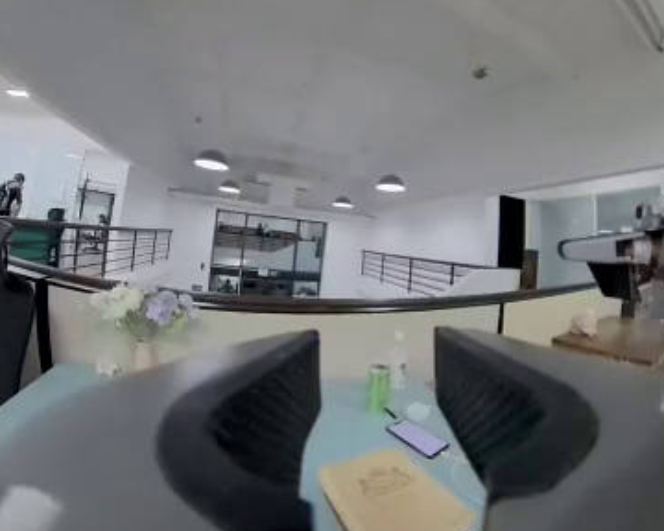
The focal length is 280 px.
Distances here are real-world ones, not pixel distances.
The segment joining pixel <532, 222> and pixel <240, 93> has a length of 5.75 metres.
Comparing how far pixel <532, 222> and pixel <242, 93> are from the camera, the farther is pixel <532, 222>.
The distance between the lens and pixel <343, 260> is 7.91 metres.
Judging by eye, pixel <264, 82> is 3.39 metres from the camera.
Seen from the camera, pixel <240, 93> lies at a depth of 3.67 metres.
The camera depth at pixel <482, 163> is 3.79 metres.
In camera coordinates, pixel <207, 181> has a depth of 6.80 metres.
